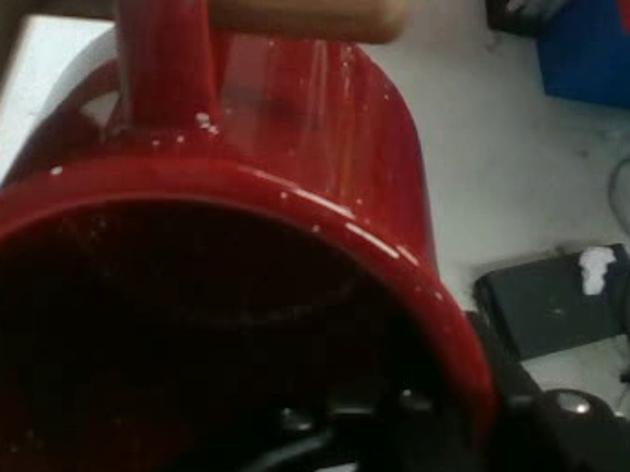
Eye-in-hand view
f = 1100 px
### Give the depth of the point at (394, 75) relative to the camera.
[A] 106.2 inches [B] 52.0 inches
[B]

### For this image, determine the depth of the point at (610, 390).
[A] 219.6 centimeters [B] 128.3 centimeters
[B]

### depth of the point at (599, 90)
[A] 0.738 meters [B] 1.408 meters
[B]

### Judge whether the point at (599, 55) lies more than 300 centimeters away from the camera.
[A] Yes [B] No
[B]

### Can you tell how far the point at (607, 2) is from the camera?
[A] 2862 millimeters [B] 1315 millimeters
[B]

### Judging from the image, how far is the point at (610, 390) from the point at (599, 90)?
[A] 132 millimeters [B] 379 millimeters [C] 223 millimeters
[B]

